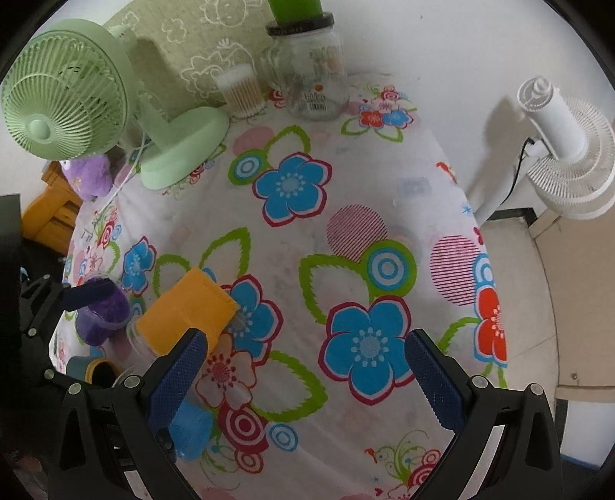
How far away does the point at (124,300) sit from the point where this was shot?
1) 12.9 cm
2) 23.3 cm
2
Is the point at (281,292) more in the foreground than the cotton-swab tub at pixel (240,92)?
1) No
2) Yes
2
Judging from the image, how far is the cotton-swab tub at pixel (240,92) from the point at (124,300)?
1) 19.7 cm
2) 52.5 cm
3) 32.1 cm
3
what is distance between the point at (281,292) and the point at (349,449)
1) 2.1 cm
2) 4.0 cm
3) 14.8 cm
4) 7.7 cm
3
Kindly provide the distance between the point at (397,154) and the point at (133,350).
1) 18.7 cm
2) 37.9 cm
2
Depth estimate for the point at (397,154), please.
1) 22.6 cm
2) 11.7 cm
1
Estimate how far from the lens the point at (349,449) is.
1) 40.0 cm
2) 8.7 cm
3) 14.5 cm
4) 24.1 cm
3
